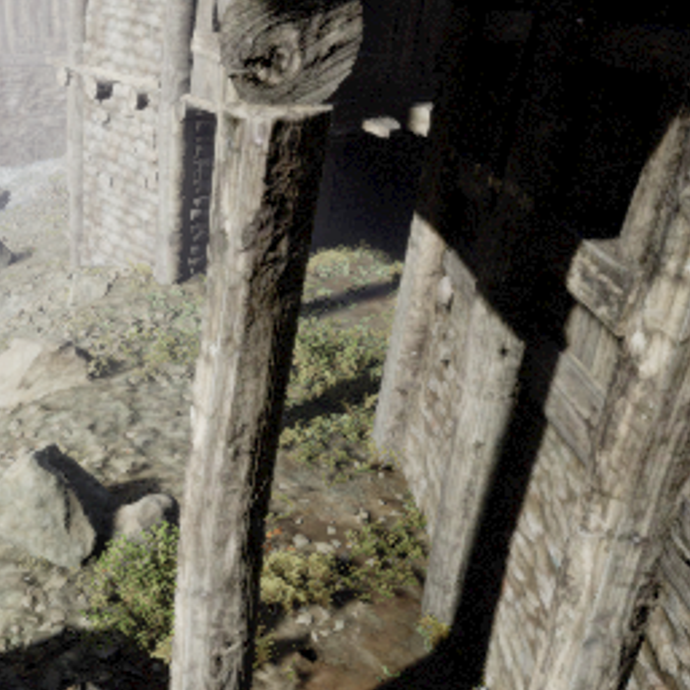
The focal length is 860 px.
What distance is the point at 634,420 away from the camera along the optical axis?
3.94 meters

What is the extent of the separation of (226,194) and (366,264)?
12259mm

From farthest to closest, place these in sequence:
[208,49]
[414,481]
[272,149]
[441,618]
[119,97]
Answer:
[119,97]
[208,49]
[414,481]
[441,618]
[272,149]

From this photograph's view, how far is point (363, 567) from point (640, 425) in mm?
4223

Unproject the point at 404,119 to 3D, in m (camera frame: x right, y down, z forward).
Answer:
(0.85, -3.41, 13.25)

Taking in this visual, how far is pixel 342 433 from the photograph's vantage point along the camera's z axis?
970cm

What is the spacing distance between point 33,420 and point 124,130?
6.01m

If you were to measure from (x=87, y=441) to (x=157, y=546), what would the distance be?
2.54 metres

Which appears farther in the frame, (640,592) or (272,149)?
(640,592)

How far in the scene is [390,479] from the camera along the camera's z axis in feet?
29.8

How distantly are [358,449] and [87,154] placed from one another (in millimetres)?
8270

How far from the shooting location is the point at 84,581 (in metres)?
7.03

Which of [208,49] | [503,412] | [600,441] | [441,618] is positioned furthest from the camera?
[208,49]

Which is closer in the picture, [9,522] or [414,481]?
[9,522]

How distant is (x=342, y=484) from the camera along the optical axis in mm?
8857

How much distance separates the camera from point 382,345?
481 inches

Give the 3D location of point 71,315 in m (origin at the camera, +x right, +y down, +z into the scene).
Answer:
(-4.19, -0.44, 12.83)

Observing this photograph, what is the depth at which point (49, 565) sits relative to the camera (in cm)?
729

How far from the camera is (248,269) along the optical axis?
11.4 feet

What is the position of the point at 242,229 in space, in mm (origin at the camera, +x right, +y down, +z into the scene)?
(-417, -458, 3430)

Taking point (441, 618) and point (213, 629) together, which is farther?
point (441, 618)

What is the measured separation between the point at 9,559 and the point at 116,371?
153 inches

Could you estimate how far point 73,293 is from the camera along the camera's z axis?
13346 mm
